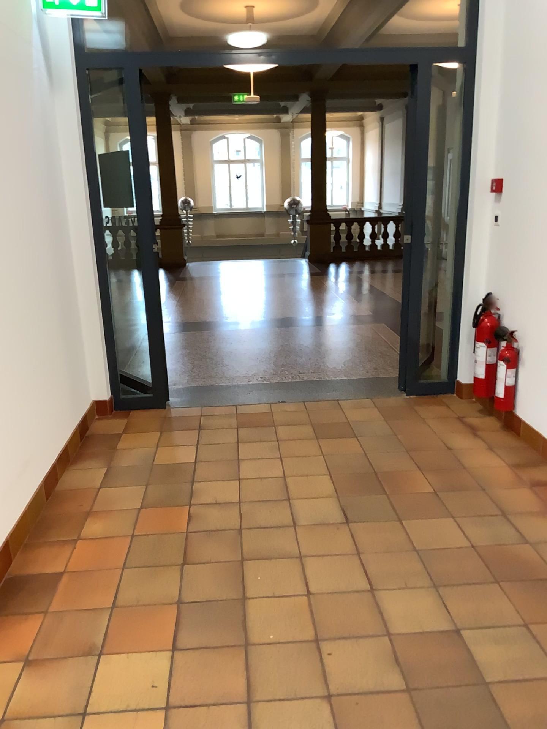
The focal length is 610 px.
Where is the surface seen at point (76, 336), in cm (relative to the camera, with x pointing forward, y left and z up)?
(393, 127, 13)

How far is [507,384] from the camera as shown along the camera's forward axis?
3818 mm

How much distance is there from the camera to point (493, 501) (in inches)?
119

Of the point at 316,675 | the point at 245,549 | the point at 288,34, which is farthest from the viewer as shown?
the point at 288,34

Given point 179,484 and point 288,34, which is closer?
point 179,484

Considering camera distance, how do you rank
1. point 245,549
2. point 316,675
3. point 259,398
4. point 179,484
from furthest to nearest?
1. point 259,398
2. point 179,484
3. point 245,549
4. point 316,675

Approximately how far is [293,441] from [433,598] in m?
1.60

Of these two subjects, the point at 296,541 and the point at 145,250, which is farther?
the point at 145,250

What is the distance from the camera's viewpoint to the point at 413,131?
4.03 metres

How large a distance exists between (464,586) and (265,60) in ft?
10.9

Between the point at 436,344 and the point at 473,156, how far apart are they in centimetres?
133

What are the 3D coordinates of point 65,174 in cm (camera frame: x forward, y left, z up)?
(382, 131, 115)

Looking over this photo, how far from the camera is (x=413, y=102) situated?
13.1ft

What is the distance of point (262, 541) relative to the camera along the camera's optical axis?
273 centimetres

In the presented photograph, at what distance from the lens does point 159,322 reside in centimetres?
429

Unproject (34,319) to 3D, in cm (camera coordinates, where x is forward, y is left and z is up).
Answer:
(306, 121, 19)

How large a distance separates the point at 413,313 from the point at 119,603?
290 centimetres

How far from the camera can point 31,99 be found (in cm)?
332

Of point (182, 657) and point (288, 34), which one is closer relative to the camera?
point (182, 657)

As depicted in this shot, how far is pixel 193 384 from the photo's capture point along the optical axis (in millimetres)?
4848

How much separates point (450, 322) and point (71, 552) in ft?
10.0

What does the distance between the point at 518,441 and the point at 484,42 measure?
8.27ft

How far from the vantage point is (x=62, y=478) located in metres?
3.32
